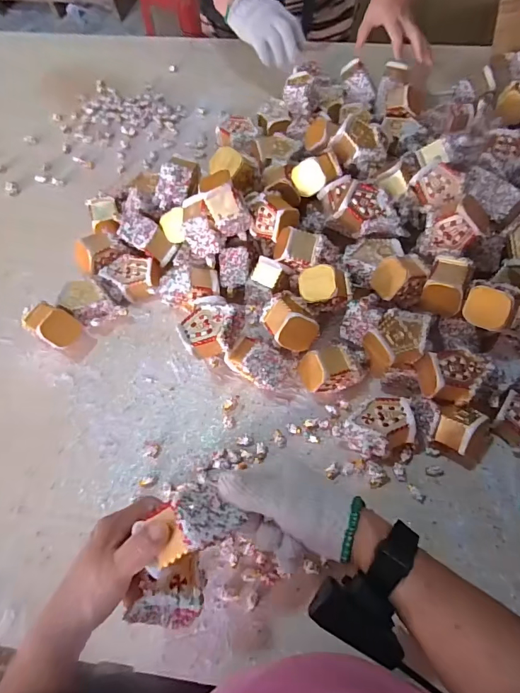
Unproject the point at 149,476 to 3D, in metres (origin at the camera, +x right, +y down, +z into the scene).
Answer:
(-0.149, 0.178, 0.587)

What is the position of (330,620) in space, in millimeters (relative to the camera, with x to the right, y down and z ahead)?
(56, 213, 321)

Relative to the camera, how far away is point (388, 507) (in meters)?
0.532

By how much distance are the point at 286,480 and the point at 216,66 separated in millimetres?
1094

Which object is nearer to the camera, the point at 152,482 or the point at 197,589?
the point at 197,589

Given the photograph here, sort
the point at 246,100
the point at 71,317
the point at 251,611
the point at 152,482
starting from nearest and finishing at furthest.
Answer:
the point at 251,611, the point at 152,482, the point at 71,317, the point at 246,100

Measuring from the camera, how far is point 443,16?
1510 millimetres

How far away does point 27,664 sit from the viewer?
0.318m

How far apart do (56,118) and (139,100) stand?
7.44 inches

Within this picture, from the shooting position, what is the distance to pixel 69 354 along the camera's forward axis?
0.695 metres

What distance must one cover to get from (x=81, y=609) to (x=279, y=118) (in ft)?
2.858

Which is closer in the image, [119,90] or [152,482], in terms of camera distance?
[152,482]

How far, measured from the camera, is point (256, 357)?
574 millimetres

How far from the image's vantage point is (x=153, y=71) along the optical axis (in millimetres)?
1058

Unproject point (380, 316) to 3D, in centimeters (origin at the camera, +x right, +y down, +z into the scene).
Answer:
(16.6, -4.1, 56.1)

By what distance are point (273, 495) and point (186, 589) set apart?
12.5cm

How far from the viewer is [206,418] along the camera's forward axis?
61.6 cm

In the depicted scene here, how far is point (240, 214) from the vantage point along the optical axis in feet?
2.002

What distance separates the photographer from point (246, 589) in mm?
512

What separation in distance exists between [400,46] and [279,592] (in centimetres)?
92.3

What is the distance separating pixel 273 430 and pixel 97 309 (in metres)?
0.333

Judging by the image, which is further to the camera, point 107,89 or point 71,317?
point 107,89

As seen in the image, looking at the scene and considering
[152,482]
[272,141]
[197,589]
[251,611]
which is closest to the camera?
[197,589]
